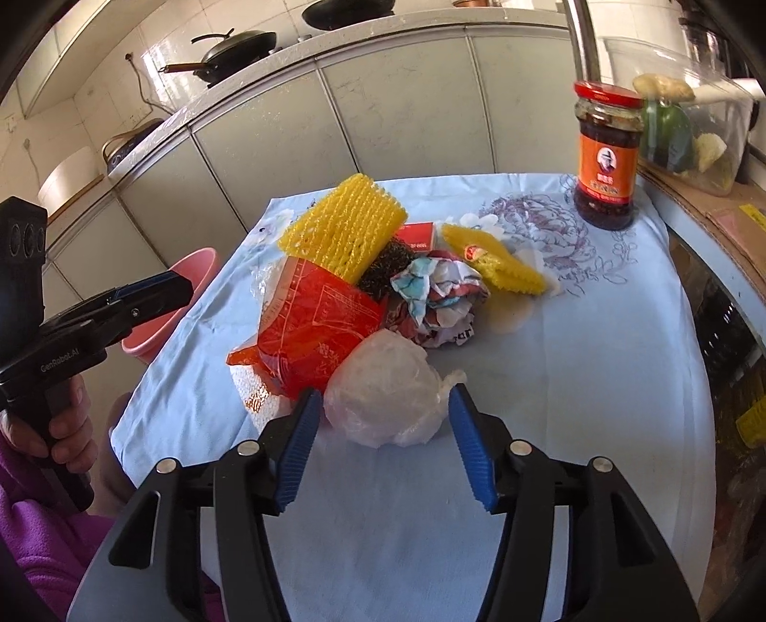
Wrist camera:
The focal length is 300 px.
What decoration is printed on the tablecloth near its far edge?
It has a floral design with large flowers and leaves drawn in dark outlines.
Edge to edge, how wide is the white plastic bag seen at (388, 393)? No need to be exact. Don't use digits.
two inches
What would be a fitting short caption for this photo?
Gripper reaching for a pile of kitchen rubbish
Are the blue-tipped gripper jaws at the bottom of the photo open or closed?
Open
